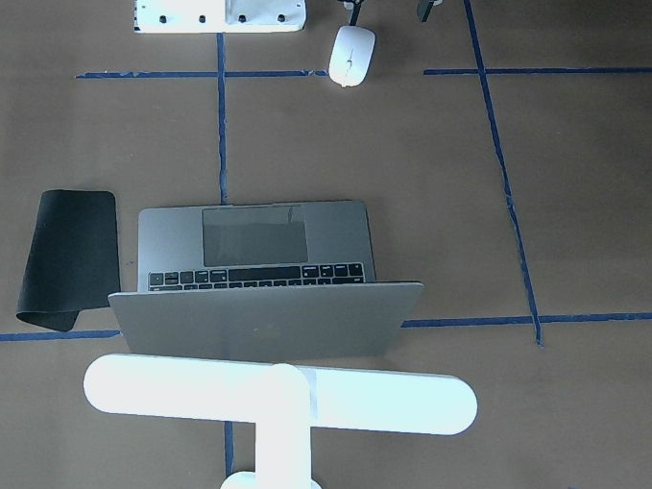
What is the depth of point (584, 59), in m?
1.043
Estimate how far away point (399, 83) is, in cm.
100.9
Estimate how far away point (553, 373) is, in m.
0.833
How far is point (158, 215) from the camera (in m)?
0.892
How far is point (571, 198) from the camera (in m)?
0.935
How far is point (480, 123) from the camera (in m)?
0.979
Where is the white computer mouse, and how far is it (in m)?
(353, 47), 1.001 m
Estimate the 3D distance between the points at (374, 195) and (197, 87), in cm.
30.7
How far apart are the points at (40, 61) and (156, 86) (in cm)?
18.0
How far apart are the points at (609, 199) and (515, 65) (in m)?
0.253
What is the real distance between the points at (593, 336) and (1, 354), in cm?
74.6
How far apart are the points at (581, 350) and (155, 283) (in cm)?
55.1
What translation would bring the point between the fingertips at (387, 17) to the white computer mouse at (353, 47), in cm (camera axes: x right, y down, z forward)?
-2.0, -1.7, 17.6
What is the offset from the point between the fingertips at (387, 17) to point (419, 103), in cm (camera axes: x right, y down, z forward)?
7.6, 7.0, 16.4
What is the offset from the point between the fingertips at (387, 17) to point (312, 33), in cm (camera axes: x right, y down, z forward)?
-8.0, -4.9, 20.9
